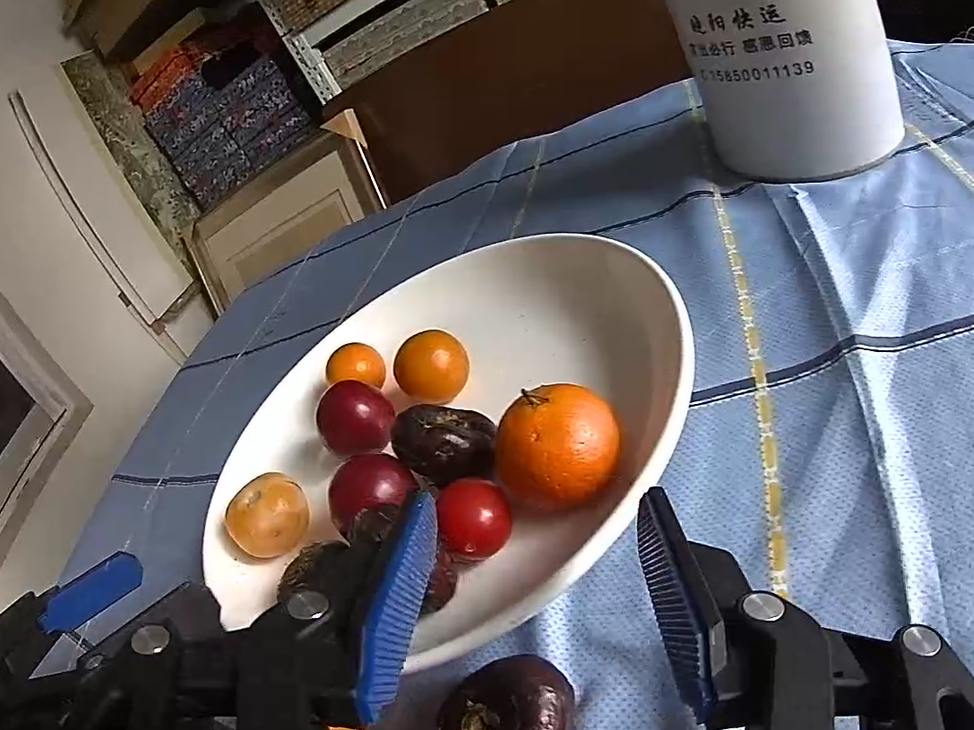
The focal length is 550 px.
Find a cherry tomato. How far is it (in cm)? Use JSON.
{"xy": [472, 510], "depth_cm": 18.1}
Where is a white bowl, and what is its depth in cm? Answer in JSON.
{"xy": [557, 307], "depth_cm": 29.4}
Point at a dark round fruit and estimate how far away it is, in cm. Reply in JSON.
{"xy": [353, 413], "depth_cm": 25.7}
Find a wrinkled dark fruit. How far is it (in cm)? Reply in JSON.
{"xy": [502, 728], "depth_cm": 13.3}
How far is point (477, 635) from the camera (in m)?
0.140
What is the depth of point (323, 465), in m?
0.288
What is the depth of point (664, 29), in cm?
92.3
